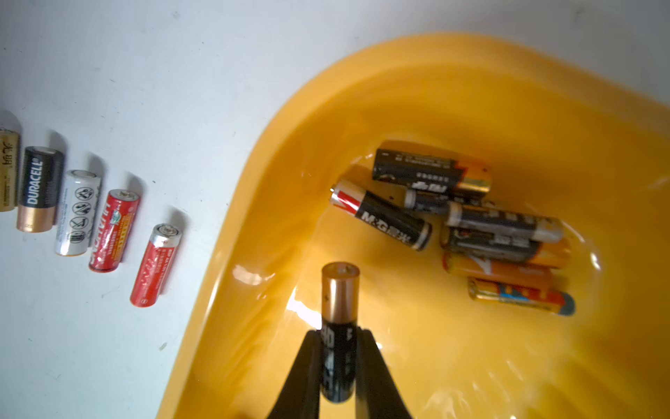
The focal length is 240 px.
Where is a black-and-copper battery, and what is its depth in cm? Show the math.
Position in the image: (340, 291)
Opposite edges: (320, 331), (356, 332)
Span in pixels = sqrt((356 - 320)^2 + (332 - 331)^2) = 36 px
Real span: about 1.3 cm
Distance = focal length * real span / span in pixels = 240 * 1.3 / 36 = 8.7 cm
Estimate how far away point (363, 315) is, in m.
0.126
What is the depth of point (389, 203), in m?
0.107
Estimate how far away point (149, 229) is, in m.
0.139
